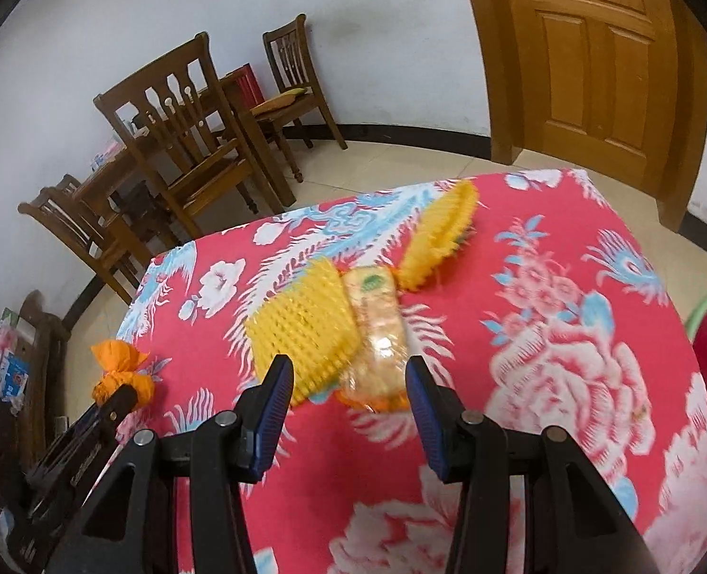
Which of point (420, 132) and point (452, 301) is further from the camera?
point (420, 132)

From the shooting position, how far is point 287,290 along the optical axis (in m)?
0.205

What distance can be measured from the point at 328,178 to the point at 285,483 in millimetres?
1551

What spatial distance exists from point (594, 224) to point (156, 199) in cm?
145.2

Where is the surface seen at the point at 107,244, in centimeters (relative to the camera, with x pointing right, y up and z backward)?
(-138.1, 24.3, -119.4)

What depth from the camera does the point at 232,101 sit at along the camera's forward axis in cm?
95.0

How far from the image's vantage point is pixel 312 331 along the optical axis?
0.170 metres

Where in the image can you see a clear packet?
(377,339)

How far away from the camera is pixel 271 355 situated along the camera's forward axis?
178 millimetres

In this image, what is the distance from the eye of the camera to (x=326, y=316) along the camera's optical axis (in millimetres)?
164

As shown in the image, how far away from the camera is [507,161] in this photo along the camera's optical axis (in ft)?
3.780

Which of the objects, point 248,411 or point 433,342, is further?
point 433,342

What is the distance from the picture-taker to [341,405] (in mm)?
166

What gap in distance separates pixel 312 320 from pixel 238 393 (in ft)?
0.273

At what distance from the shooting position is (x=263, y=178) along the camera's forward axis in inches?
43.31

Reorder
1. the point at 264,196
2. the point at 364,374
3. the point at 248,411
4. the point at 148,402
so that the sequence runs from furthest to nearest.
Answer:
the point at 264,196, the point at 148,402, the point at 364,374, the point at 248,411

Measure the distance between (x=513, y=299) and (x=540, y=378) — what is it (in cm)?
5.8

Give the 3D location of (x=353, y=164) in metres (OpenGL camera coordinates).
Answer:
(-0.002, 0.685, -1.541)
